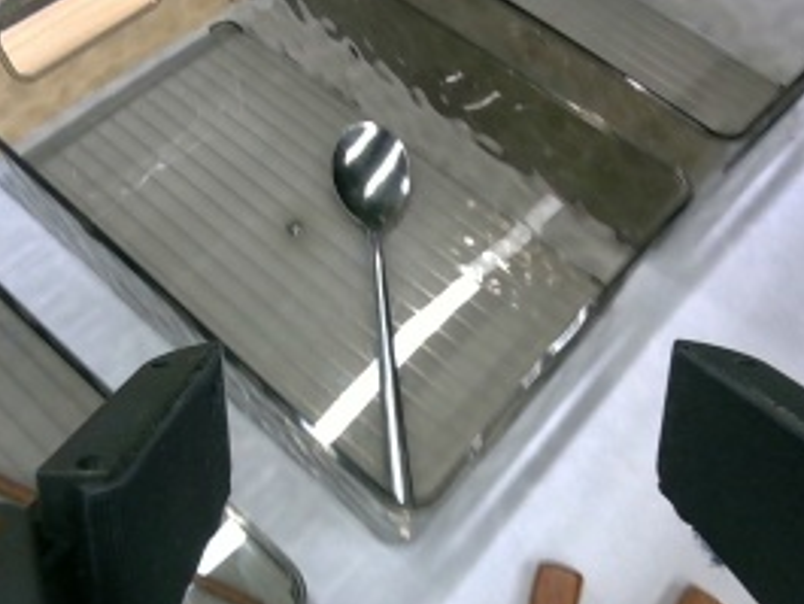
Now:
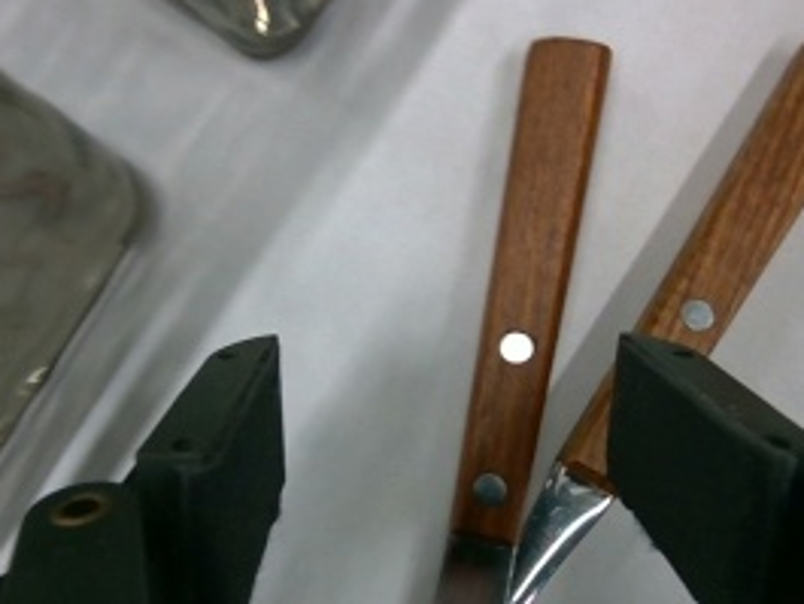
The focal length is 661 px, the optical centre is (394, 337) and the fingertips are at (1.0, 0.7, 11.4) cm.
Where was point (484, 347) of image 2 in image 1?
out of view
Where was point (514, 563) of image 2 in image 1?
out of view
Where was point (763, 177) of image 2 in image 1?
out of view
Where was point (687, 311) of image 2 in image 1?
out of view
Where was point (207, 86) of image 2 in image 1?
[354, 552]
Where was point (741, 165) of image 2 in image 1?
out of view
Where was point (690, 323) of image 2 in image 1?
out of view
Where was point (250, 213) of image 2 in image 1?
out of view
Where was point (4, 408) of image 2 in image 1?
out of view
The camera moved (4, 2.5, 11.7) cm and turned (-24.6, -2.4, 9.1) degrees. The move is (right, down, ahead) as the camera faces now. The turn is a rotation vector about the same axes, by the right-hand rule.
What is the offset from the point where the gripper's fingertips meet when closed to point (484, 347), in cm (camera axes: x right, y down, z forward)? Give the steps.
In image 1: out of view, so can't triangulate
Depth by eye ~ 12.7 cm
Right of the camera = (x - centre x) * depth / focal length = (484 - 394) * 12.7 / 661 = 1.7 cm
Down from the camera = (y - centre y) * depth / focal length = (347 - 337) * 12.7 / 661 = 0.2 cm
From the fingertips = (right, down, depth) - fingertips = (1.7, 0.2, 12.7) - (1.0, 0.7, 11.4) = (0.7, -0.5, 1.3) cm
Would closing now pinch that exact spot? maybe
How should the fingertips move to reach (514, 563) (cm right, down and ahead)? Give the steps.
In image 1: out of view, so can't triangulate
Depth by eye ~ 12.8 cm
Right of the camera = (x - centre x) * depth / focal length = (514 - 394) * 12.8 / 661 = 2.3 cm
Down from the camera = (y - centre y) * depth / focal length = (563 - 337) * 12.8 / 661 = 4.4 cm
From the fingertips = (right, down, depth) - fingertips = (2.3, 4.4, 12.8) - (1.0, 0.7, 11.4) = (1.3, 3.7, 1.4) cm
Would closing now pinch that exact spot? no
